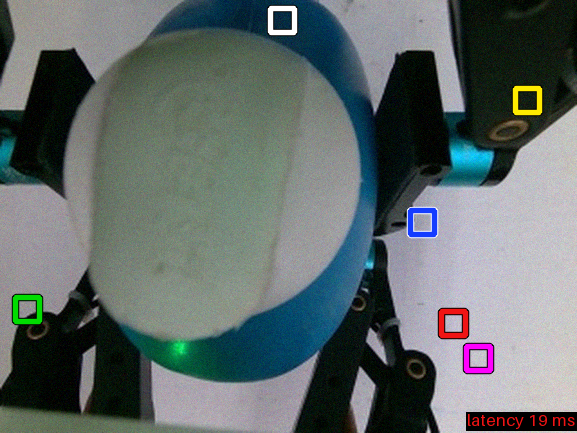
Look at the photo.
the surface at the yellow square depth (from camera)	62 mm
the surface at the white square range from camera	80 mm
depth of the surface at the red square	280 mm
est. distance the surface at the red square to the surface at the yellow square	251 mm
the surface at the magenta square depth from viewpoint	280 mm
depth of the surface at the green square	268 mm
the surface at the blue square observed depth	282 mm
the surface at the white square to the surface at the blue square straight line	229 mm
